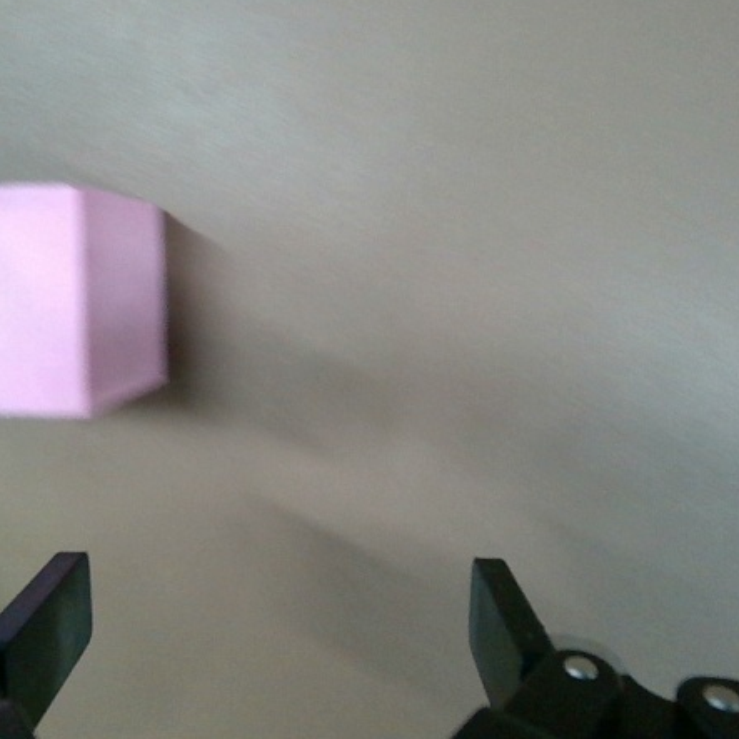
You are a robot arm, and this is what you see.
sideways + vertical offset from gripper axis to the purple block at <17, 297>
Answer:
71 millimetres left, then 74 millimetres up
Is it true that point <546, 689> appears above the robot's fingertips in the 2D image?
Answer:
No
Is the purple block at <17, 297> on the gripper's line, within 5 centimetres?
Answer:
No
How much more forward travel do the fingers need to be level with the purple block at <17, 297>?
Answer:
14 millimetres
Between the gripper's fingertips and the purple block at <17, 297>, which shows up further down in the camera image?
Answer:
The gripper's fingertips
